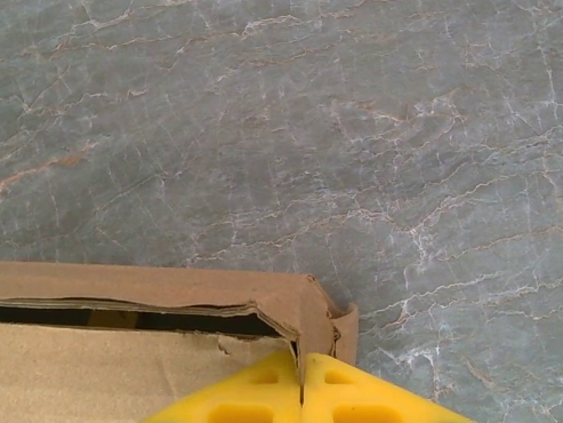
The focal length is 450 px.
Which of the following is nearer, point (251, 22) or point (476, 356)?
point (476, 356)

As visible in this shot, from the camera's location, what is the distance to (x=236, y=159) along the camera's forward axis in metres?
0.302

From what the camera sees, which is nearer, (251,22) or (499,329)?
(499,329)

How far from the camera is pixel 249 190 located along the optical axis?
297 mm

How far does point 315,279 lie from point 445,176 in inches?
4.10

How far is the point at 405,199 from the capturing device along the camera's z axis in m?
0.278

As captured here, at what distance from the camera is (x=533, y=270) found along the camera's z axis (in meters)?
0.257

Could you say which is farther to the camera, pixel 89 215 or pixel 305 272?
pixel 89 215

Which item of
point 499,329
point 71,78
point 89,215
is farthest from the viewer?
point 71,78

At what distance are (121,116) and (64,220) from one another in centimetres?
8.3

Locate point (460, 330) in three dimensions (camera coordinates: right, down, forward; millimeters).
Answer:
(107, 71, 260)

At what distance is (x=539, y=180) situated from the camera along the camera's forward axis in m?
0.265

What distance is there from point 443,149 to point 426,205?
38 millimetres

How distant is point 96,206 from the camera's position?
0.315 metres

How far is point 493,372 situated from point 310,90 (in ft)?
0.686

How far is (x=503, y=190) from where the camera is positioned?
10.54 inches

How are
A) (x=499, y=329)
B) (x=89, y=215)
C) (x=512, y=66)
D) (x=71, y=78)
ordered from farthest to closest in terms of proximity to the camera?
(x=71, y=78) > (x=89, y=215) > (x=512, y=66) > (x=499, y=329)

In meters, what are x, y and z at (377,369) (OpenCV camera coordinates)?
(0.058, 0.095, 0.265)

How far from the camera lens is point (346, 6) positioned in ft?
1.003

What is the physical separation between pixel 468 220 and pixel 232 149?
6.28 inches

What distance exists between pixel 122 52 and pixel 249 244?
6.79 inches

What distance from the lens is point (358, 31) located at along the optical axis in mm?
301

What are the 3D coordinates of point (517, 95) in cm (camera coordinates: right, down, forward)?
(15.1, -7.4, 27.5)
